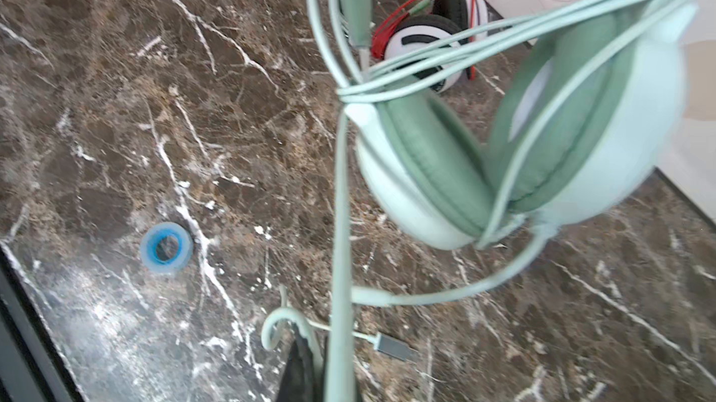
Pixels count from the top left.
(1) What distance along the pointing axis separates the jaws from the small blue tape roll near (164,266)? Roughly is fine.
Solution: 20 centimetres ahead.
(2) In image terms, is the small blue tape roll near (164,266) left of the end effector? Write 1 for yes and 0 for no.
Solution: 1
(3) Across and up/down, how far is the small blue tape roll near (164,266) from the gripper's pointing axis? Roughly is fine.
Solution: Shift 16 centimetres to the left and 16 centimetres down.
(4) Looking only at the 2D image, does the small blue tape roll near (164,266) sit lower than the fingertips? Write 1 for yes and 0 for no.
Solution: 0.
